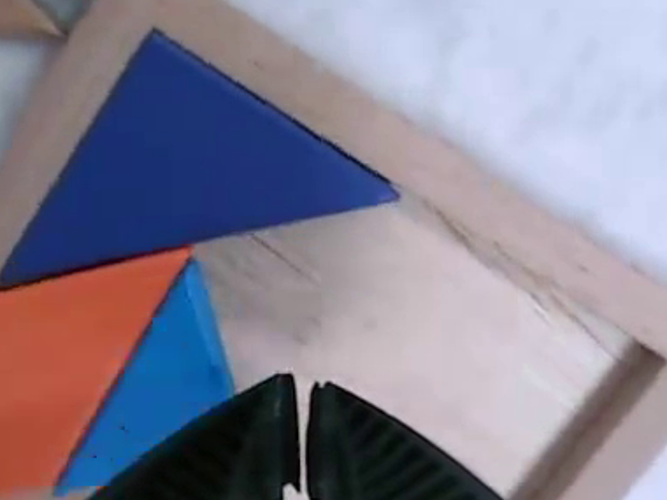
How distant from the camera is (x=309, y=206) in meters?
0.124

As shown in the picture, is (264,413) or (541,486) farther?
(541,486)

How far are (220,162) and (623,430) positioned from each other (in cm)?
8.3

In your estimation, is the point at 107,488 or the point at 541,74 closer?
the point at 107,488

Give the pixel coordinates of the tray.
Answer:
(602,307)

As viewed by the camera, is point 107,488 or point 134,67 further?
point 134,67

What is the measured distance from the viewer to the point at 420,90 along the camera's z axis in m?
0.129

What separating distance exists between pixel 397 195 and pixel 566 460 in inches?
2.28

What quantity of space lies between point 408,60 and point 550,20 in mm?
23

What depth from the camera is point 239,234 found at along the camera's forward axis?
125mm

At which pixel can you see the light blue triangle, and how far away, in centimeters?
[155,386], 13.2 centimeters

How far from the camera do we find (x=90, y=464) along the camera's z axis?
134 mm

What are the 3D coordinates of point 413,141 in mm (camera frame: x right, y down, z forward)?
(13, -17, 125)

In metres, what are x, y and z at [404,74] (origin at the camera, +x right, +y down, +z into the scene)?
(0.011, -0.028, 0.128)

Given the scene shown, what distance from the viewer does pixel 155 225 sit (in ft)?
0.407

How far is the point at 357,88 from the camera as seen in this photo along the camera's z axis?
0.403ft

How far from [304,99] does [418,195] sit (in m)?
0.024

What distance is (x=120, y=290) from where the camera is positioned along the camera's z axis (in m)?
0.128

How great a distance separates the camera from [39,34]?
0.122 metres
